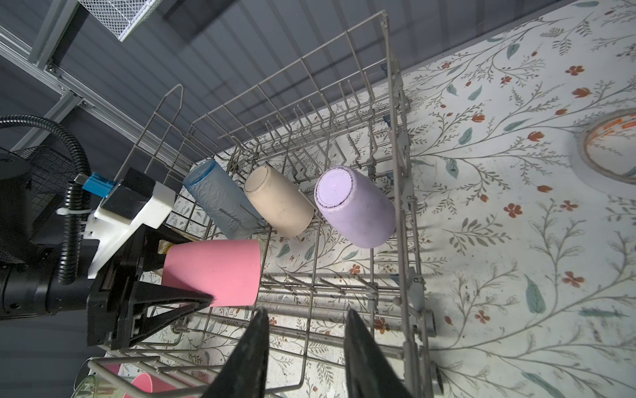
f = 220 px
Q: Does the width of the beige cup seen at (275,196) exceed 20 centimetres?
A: no
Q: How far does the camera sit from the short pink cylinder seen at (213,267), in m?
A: around 0.252 metres
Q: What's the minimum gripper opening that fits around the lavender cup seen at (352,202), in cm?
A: around 6.3 centimetres
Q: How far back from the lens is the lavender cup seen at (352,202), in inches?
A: around 9.0 inches
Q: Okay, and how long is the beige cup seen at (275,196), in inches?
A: around 4.7 inches
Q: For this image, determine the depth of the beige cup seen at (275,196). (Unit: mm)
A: around 325 millimetres
